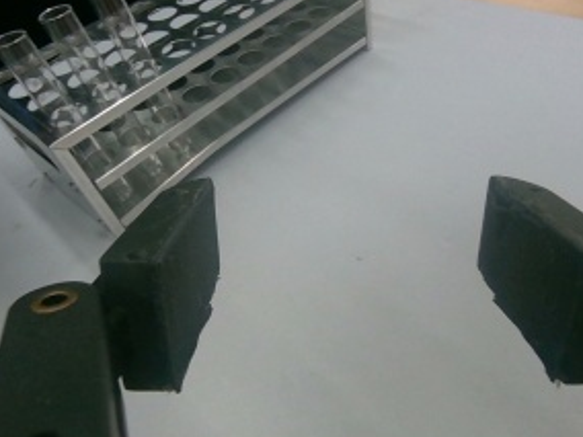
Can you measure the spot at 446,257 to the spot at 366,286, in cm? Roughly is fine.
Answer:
About 4 cm, straight-line.
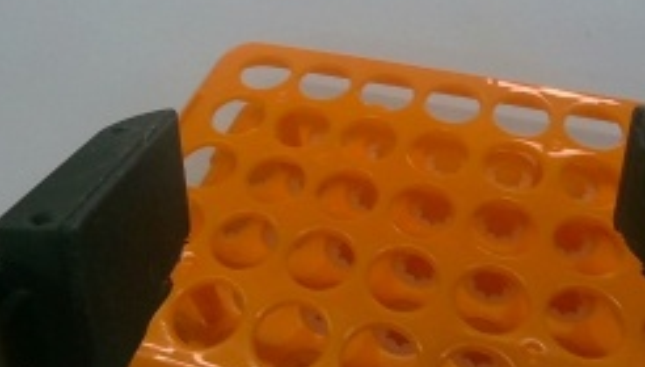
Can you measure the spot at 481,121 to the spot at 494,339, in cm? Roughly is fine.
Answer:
About 7 cm, straight-line.
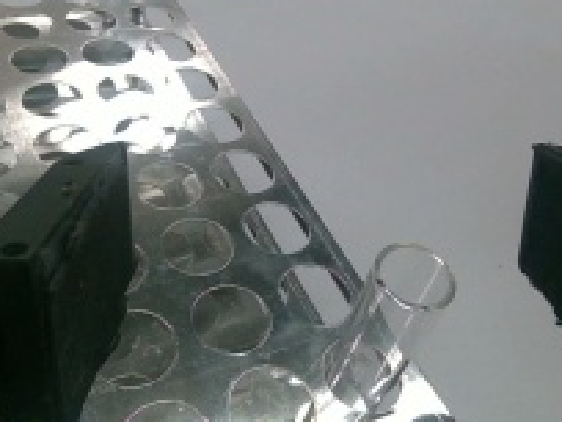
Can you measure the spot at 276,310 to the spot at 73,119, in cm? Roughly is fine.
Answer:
About 9 cm, straight-line.
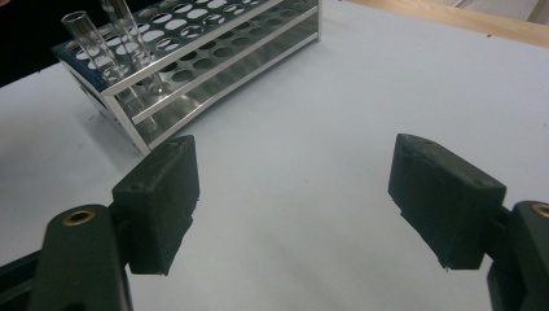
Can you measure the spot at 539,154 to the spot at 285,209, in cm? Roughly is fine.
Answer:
About 19 cm, straight-line.
